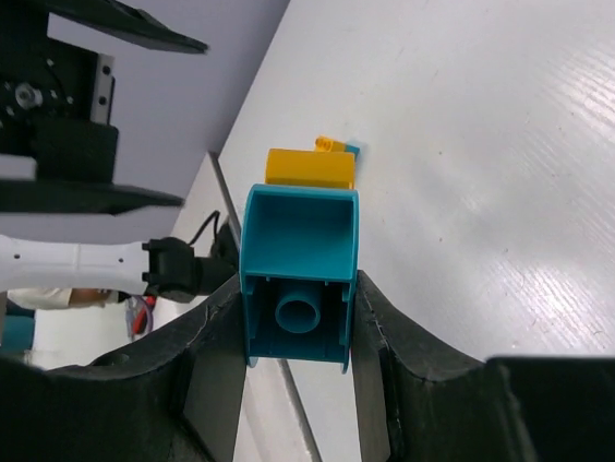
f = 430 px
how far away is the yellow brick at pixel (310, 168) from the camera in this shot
152 millimeters
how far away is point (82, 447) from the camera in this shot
48 millimeters
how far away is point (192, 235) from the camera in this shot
884 millimeters
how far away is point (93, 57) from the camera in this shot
271 millimeters
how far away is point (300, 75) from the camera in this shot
621 millimeters
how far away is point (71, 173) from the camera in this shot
262 millimeters
